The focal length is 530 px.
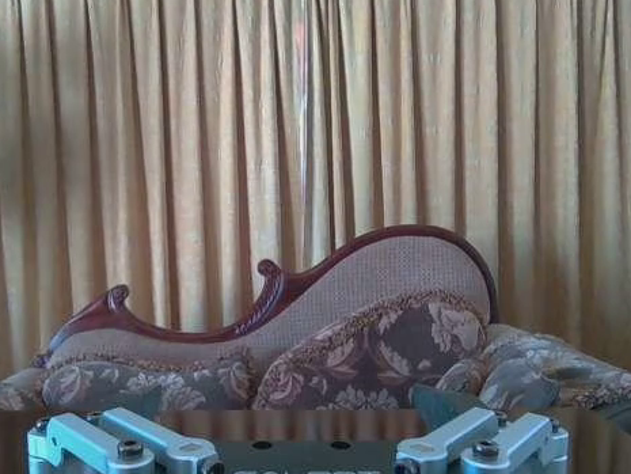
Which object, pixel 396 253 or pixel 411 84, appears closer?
pixel 396 253

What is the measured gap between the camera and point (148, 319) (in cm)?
244.9

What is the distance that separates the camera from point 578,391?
1.13 m

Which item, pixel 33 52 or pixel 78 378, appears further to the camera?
pixel 33 52

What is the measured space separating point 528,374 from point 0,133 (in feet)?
8.14

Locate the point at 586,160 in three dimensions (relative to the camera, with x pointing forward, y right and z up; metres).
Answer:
(2.543, 1.217, 0.338)

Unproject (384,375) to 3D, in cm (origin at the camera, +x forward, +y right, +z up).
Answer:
(162.9, 21.0, -42.5)

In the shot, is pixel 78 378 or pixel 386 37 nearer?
pixel 78 378

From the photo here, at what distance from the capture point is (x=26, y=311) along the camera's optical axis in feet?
8.12

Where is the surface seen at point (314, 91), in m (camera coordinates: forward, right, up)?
(2.483, -0.011, 0.660)

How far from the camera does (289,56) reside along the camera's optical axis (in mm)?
2475

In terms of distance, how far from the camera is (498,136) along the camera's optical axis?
2531 millimetres

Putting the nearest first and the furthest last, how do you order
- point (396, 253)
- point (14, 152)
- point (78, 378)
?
point (78, 378), point (396, 253), point (14, 152)

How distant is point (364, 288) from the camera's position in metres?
1.87

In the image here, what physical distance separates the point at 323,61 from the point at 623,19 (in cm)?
134.1

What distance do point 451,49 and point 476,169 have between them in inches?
21.84

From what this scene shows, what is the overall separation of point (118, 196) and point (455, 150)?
5.192 ft

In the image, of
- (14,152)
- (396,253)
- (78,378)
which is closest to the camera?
(78,378)

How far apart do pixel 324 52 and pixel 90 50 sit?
1.10m

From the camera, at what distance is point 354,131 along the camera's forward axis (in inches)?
99.08

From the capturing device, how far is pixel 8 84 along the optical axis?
8.035ft

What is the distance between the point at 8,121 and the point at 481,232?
2290 mm

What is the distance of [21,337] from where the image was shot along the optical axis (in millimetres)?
2472
